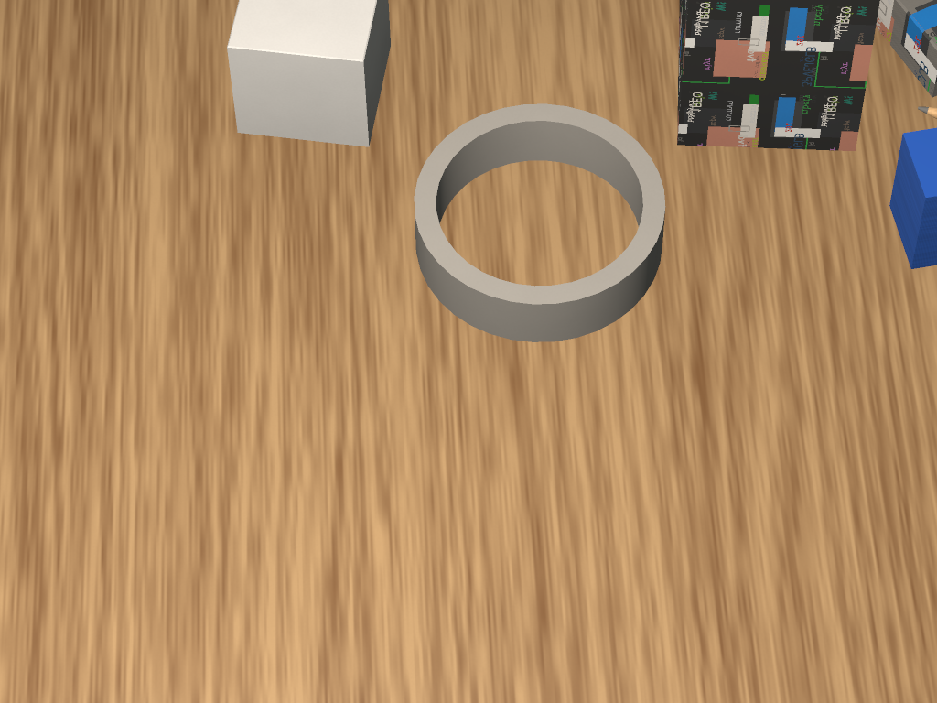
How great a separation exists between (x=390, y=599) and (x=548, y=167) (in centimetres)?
19.6

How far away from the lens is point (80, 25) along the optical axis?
1123 mm

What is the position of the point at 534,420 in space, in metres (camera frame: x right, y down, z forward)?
(0.024, 0.025, 1.016)

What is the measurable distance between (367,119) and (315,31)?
4.1 cm

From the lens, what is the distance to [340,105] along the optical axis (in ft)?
3.503

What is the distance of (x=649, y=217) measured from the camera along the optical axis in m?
1.036

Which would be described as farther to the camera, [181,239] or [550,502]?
[181,239]

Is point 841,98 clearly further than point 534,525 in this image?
Yes

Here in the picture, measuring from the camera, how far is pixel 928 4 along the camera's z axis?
1.089 meters

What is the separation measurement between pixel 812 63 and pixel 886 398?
0.127 meters

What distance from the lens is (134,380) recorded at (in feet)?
3.371

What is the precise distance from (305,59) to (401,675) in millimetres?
238

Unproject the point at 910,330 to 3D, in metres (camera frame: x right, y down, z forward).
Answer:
(0.162, -0.008, 1.036)

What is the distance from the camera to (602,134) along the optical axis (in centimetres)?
105.8

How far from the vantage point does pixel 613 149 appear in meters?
1.057

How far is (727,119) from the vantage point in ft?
3.511

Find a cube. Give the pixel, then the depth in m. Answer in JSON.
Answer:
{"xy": [309, 68], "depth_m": 1.052}
